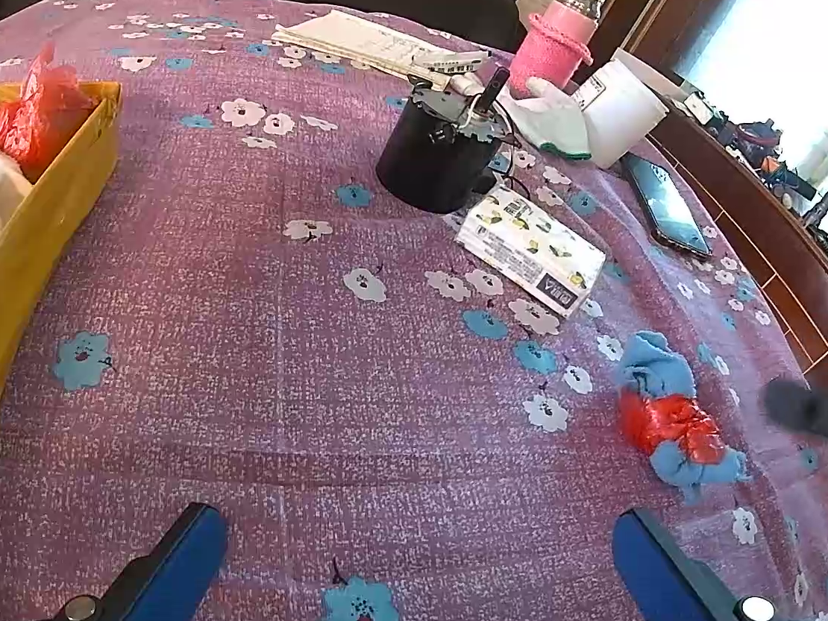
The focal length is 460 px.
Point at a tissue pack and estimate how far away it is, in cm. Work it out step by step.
Position in the image: (529, 247)
Edges: (473, 205), (590, 292)
Size in the image = sqrt((590 - 473)^2 + (292 - 205)^2) = 146 px
Physical size: about 7.1 cm
Distance = focal length * physical size / size in the image = 460 * 7.1 / 146 = 22.4 cm
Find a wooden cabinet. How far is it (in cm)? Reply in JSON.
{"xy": [788, 263], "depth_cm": 71.5}
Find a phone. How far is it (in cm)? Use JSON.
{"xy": [667, 201], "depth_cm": 41.0}
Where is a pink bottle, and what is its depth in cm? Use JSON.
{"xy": [553, 38], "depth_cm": 43.4}
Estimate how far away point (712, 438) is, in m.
0.17
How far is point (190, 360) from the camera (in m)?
0.14
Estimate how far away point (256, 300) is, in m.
0.16
